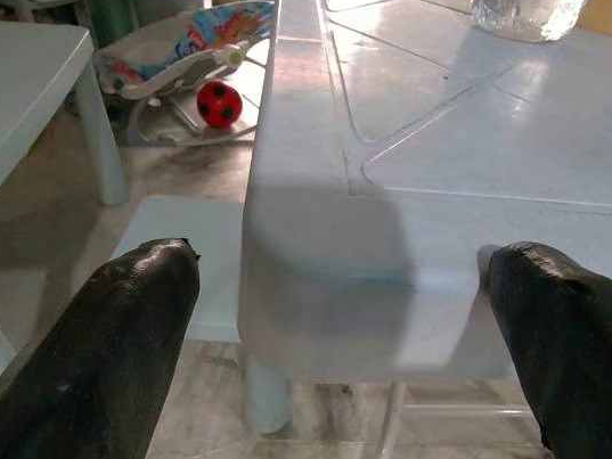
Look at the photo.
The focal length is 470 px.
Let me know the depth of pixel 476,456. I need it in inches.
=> 30.5
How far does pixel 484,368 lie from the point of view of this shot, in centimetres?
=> 11.5
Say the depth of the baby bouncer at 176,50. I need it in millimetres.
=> 1284
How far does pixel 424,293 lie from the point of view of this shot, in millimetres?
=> 103
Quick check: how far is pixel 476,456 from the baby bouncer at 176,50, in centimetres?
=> 122.5
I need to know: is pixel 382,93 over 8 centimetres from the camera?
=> Yes
